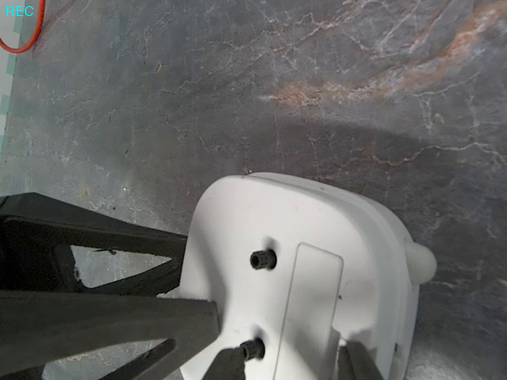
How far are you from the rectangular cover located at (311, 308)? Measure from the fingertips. approximately 0.018 m
